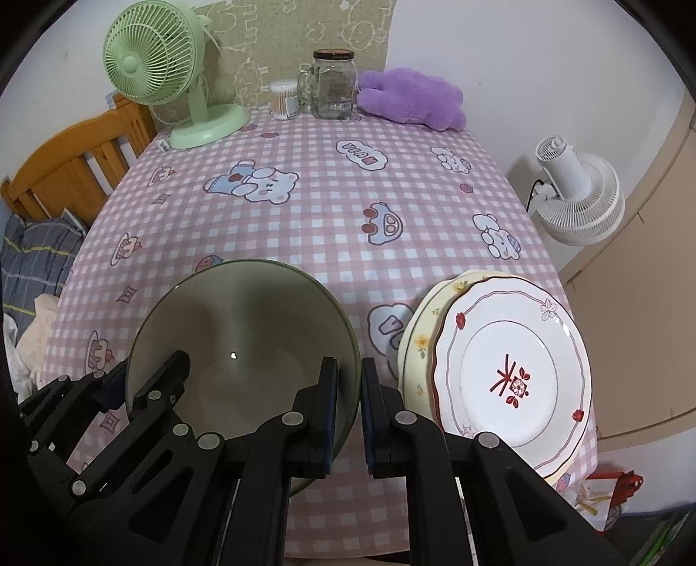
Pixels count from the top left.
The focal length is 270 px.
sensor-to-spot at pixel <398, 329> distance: 0.236 m
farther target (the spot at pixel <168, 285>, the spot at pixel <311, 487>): the spot at pixel <168, 285>
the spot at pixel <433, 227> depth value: 0.300 m
